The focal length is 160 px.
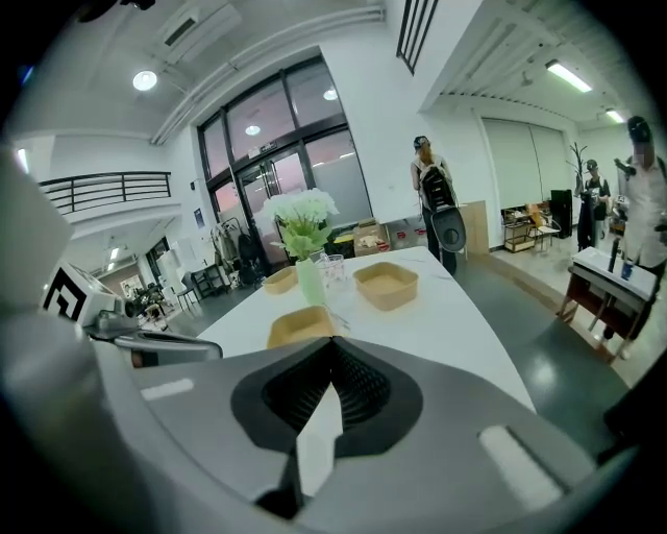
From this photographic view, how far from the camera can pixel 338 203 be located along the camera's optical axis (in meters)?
2.864

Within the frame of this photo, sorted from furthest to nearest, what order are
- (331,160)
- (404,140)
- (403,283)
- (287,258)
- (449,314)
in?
(287,258), (331,160), (404,140), (403,283), (449,314)

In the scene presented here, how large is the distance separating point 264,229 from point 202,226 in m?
1.691

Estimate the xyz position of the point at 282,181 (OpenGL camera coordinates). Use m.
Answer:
(-1.040, 1.577, -2.904)

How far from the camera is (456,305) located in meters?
0.252

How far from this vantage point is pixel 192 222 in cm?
318.1

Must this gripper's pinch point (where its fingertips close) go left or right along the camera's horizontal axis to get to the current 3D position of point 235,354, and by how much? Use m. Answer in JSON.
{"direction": "left", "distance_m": 0.210}

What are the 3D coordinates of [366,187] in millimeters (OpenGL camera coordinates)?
(555, 1290, -2609)

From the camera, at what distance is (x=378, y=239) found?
2047 mm

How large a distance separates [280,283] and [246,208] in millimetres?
3415

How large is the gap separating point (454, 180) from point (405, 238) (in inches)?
55.79

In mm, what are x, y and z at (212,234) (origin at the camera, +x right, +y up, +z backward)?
(-2863, 615, -3127)

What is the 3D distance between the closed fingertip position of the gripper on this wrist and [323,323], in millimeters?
218

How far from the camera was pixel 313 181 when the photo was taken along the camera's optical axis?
2.788m

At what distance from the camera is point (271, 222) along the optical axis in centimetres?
318.3

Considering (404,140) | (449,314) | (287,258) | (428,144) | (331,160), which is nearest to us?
(449,314)

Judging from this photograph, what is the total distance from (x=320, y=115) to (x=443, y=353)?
3635mm

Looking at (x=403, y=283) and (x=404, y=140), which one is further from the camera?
(x=404, y=140)

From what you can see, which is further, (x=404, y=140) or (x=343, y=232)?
(x=343, y=232)

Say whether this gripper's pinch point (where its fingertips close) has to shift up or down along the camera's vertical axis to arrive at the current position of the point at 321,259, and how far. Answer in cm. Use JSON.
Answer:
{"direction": "up", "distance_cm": 5.8}

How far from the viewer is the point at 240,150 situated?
9.233ft

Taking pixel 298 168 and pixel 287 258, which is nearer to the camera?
pixel 298 168

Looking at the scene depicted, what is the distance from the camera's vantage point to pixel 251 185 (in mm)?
3004

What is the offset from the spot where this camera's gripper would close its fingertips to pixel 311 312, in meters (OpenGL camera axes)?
(-0.042, -0.055, -0.213)

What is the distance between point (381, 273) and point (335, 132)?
3.126 metres

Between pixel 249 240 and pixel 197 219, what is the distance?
5.839 feet

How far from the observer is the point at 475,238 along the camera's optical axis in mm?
2220
